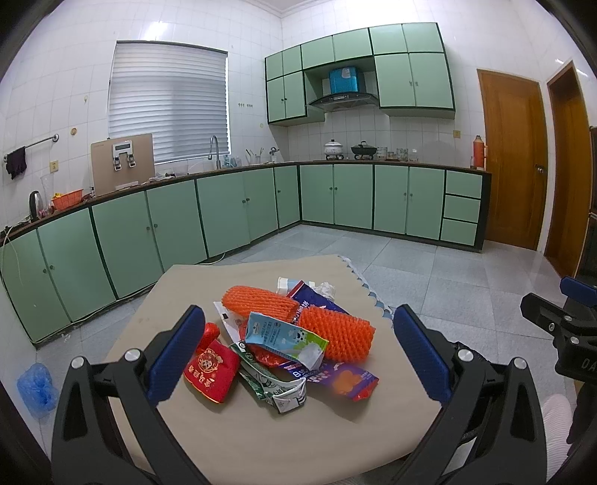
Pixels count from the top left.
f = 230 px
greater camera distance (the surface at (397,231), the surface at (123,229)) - the surface at (397,231)
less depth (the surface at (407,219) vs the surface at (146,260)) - the surface at (146,260)
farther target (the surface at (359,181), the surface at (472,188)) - the surface at (359,181)
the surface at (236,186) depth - 6.6 feet
